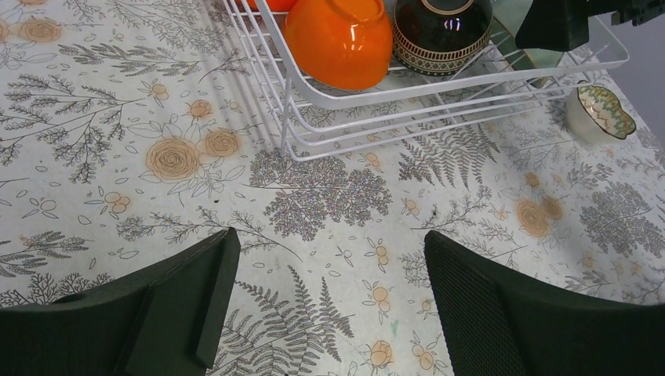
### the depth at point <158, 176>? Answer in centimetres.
26 cm

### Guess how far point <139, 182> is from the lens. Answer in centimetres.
25 cm

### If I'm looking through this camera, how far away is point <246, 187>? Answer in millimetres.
277 mm

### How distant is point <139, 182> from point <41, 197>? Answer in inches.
2 in

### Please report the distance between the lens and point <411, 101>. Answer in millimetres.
392 mm

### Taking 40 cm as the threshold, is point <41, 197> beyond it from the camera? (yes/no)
no

